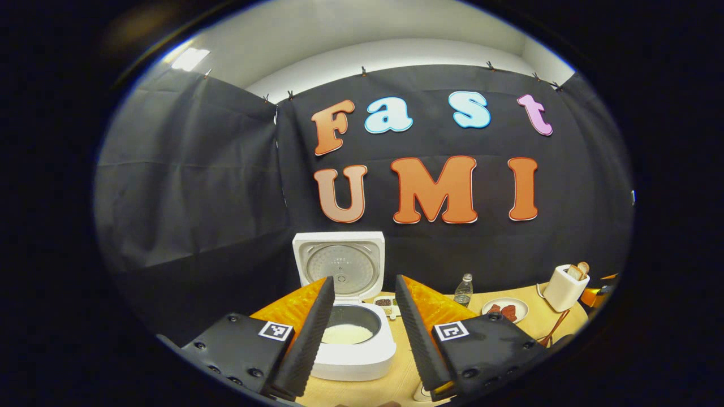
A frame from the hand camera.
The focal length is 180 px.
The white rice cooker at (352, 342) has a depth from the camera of 392 mm.
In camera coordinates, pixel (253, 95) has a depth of 887 mm.
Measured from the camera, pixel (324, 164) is 978 mm away.
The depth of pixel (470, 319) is 61 mm.
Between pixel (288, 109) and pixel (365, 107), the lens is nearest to pixel (365, 107).
